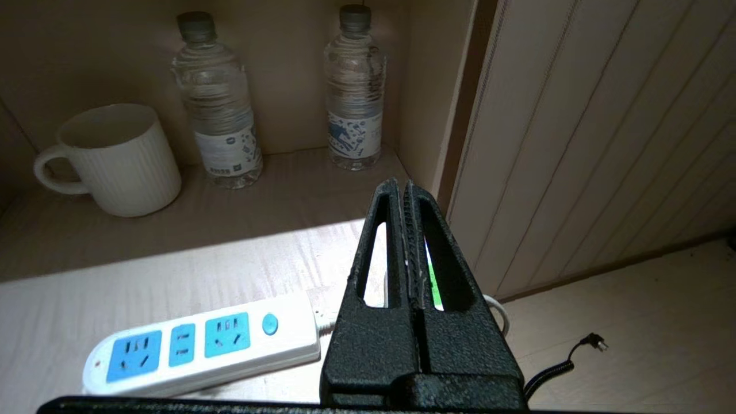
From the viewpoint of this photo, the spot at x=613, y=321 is 49.8 in away.
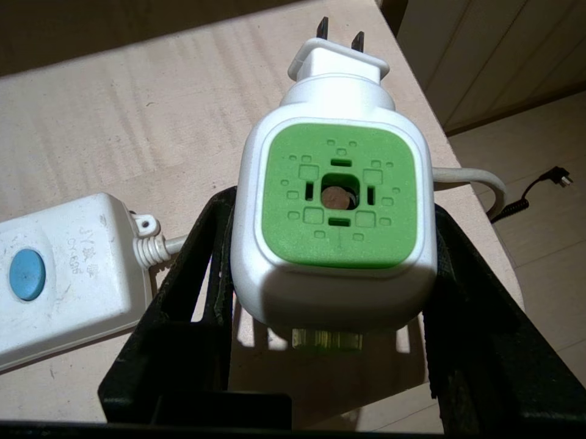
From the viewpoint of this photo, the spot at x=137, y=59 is 8.9 in away.
